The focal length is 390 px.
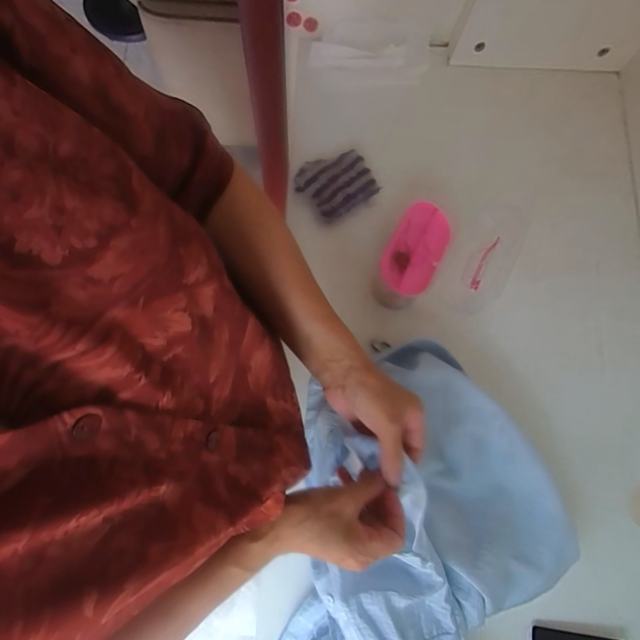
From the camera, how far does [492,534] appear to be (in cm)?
44.3

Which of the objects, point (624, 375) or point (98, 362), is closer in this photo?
point (98, 362)

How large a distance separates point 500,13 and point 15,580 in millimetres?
836

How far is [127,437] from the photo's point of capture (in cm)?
19.1

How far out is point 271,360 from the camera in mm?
285

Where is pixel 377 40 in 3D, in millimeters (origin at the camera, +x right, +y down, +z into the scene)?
(90, -449, 678)

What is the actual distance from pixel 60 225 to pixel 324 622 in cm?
48.9

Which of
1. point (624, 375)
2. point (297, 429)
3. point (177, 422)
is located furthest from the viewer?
point (624, 375)

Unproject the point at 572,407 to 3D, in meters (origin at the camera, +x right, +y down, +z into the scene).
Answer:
(0.345, 0.125, 0.551)

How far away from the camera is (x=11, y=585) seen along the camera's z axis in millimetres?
141

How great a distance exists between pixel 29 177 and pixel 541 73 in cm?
76.5

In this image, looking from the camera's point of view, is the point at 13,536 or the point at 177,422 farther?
the point at 177,422

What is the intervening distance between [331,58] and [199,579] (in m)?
0.72

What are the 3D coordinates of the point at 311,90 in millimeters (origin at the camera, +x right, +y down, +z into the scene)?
(-18, -374, 675)

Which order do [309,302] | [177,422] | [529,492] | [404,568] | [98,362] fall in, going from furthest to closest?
[529,492] > [404,568] > [309,302] > [177,422] > [98,362]

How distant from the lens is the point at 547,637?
0.46m

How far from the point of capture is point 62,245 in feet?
0.53

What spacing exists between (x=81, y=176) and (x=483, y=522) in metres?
0.50

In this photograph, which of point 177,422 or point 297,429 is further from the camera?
point 297,429

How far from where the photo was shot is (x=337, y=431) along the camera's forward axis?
1.561 ft

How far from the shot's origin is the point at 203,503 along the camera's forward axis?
22.4 centimetres

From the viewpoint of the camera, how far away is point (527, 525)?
1.488 feet

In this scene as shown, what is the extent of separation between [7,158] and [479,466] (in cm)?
50.8
